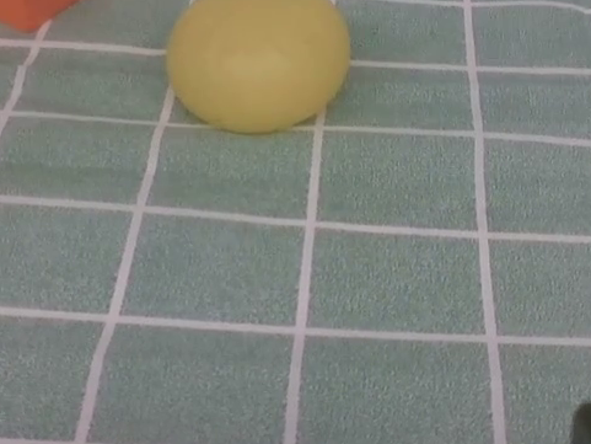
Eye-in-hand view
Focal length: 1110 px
Work out how far point 348,364 is from the camera's viewpoint. 25.4 cm
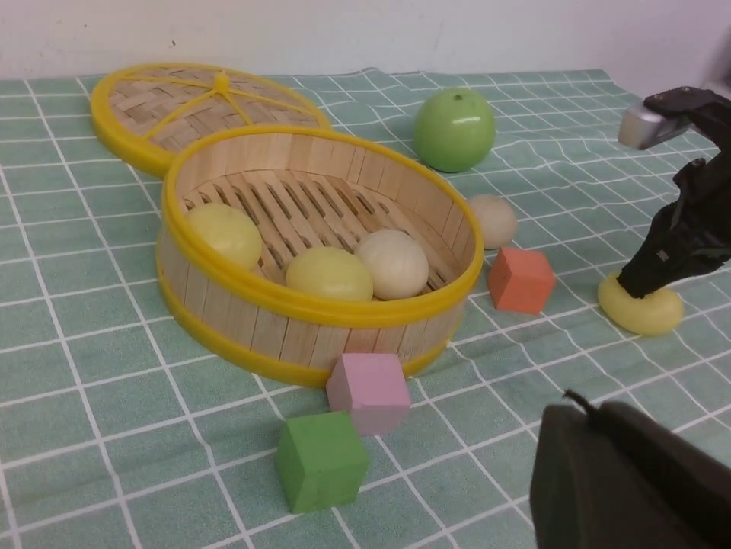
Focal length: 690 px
Work out how far point 662,75 is from the camera's viewpoint. 117.6 cm
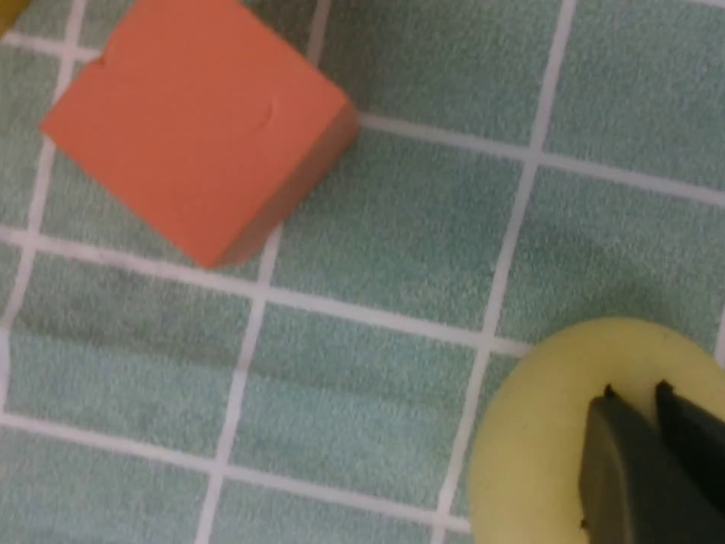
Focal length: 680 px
Work out how far point 282,268 is from the camera's viewpoint. 14.4 cm
